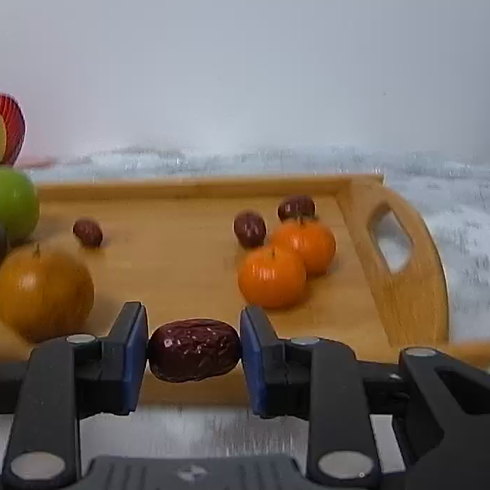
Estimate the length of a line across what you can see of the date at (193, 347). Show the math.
Real size ≈ 1.7 cm
Edges: (188, 318), (199, 381)
Size in the image = √((199 − 188)² + (381 − 318)²) = 64 px
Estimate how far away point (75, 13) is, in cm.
72.5
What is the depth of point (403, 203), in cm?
33.2
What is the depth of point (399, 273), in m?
0.280
